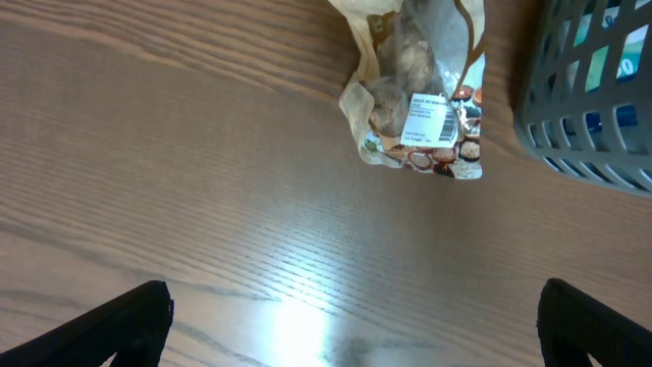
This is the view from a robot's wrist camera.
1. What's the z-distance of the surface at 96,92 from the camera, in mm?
298 mm
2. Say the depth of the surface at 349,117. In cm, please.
25.1 cm
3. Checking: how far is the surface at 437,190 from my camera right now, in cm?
29.0 cm
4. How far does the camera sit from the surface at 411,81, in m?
0.244 m
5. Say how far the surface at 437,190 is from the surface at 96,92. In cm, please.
31.9 cm
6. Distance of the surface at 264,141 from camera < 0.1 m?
no
